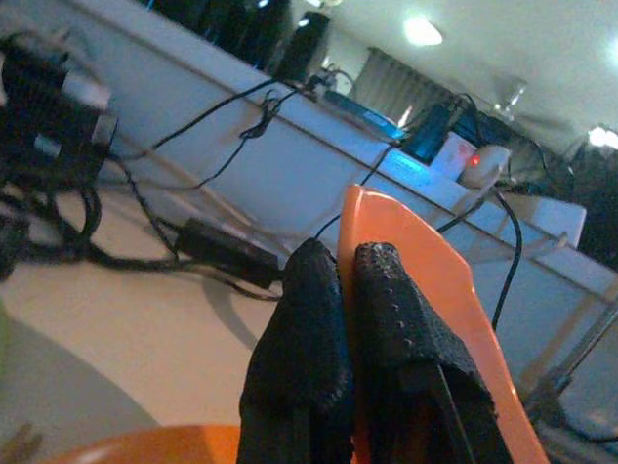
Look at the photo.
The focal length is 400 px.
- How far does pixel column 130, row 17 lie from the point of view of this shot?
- That's 49.4 centimetres.
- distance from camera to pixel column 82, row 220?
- It's about 40.3 centimetres away.
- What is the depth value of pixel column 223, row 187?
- About 54.4 centimetres.
